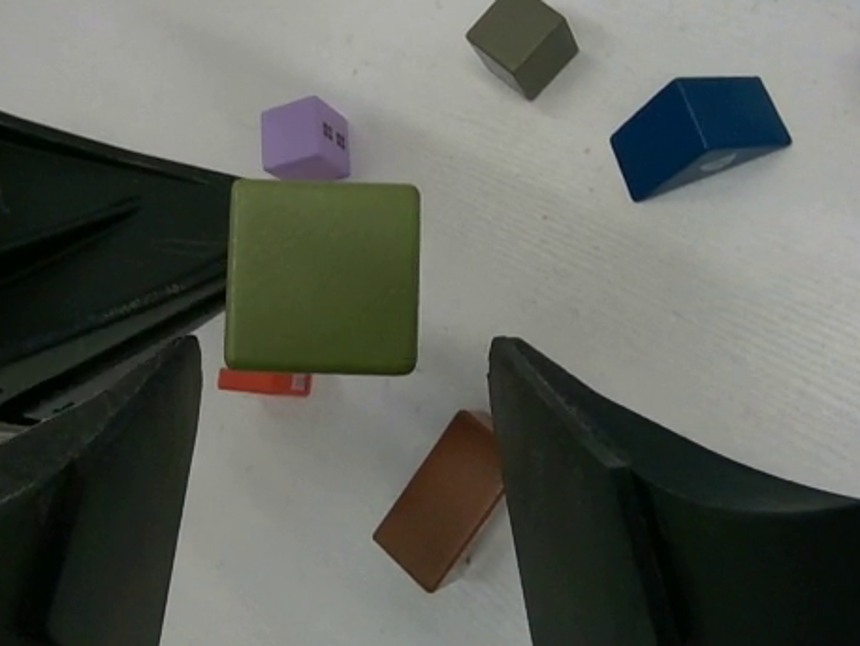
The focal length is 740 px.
<question>Suppose the camera were aimed squarely at the purple cube seen at (307, 136). Which way, left or right, should it pan to center the blue wedge? Format: JSON</question>
<answer>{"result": "right"}</answer>
<question>Going sideways from the right border of the picture to the purple cube seen at (307, 136), would the path cross the blue wedge's horizontal position? Format: JSON</question>
<answer>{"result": "yes"}</answer>
